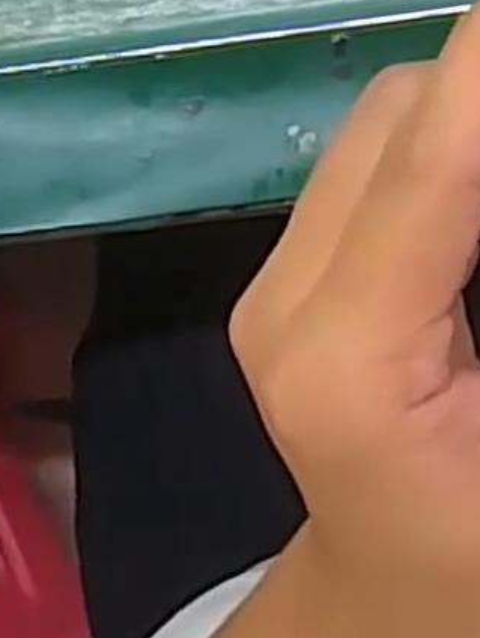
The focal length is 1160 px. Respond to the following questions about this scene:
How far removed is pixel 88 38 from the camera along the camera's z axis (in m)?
0.37

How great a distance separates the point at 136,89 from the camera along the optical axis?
365mm

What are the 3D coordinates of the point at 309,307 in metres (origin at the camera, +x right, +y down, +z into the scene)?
(0.012, -0.002, 0.200)

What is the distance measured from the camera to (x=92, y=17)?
1.205 ft

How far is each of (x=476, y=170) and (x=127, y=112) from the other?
0.20m

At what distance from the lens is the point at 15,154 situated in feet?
1.23

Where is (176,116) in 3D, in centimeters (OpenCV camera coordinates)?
(-2.0, -6.4, 36.3)

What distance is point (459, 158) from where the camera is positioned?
0.18 m

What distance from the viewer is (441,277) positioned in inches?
7.51

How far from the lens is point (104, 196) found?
0.37 metres

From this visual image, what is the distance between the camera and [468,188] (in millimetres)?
186

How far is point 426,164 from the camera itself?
0.18m

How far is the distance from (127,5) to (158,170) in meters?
0.06

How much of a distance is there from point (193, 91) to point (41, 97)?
5.0 cm

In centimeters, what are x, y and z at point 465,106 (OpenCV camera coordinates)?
(3.6, -3.4, 18.1)
